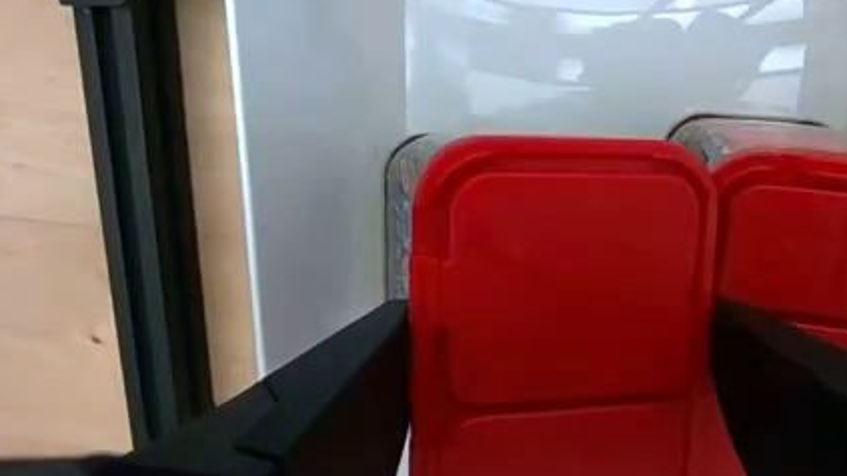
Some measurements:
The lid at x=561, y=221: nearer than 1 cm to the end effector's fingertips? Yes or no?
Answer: no
